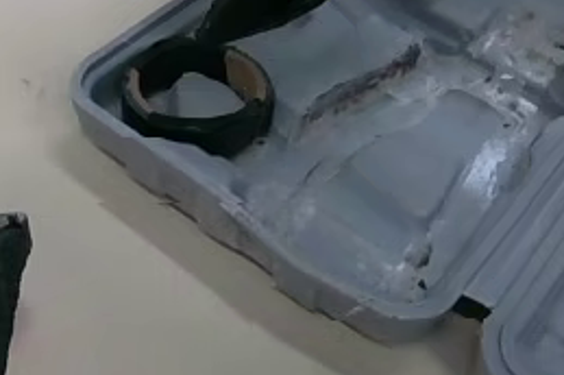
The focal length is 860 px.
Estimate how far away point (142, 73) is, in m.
0.247
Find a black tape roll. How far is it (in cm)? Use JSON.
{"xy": [177, 57], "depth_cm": 25.4}
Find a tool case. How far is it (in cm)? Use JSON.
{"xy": [521, 75], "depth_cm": 27.5}
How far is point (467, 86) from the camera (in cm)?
26.9
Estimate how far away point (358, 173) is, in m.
0.238
